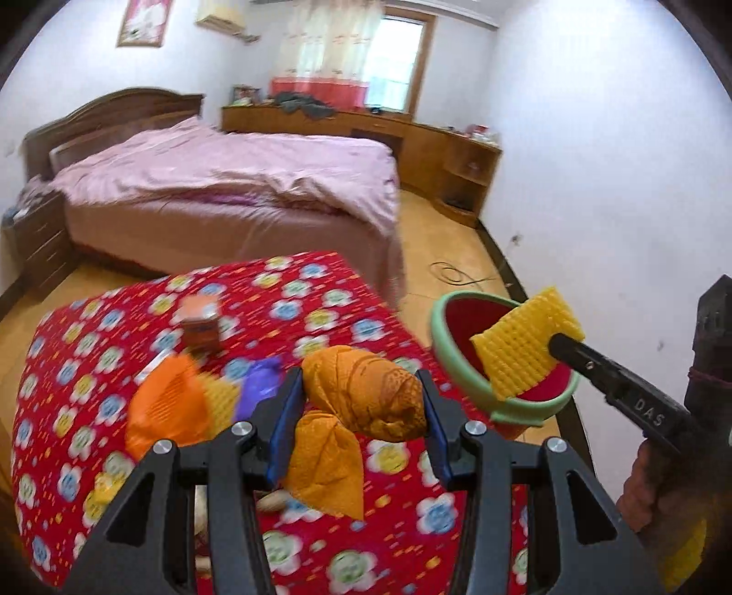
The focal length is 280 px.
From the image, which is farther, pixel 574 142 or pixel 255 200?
pixel 574 142

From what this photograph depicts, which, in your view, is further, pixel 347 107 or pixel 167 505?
pixel 347 107

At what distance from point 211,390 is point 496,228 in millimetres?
2213

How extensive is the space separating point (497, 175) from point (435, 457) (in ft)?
8.280

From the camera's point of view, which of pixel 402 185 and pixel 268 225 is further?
pixel 402 185

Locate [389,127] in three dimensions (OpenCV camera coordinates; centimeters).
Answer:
(29.5, -192.8, 265.2)

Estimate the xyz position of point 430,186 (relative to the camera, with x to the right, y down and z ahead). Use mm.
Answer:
(732, -1253, 2810)

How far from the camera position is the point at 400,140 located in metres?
2.719

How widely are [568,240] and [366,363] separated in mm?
1441

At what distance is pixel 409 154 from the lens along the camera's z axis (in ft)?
8.984

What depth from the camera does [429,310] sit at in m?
1.355

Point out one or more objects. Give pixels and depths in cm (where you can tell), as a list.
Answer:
- yellow foam net [526,348]
- crumpled orange net bag [366,398]
- red flowered table [320,293]: 39.3 cm

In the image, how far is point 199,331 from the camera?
25.5cm

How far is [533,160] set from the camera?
4.765ft

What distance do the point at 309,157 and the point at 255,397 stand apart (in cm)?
141.2

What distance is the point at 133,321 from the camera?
0.281m

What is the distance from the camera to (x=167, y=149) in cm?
139.6

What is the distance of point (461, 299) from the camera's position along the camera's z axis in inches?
17.15
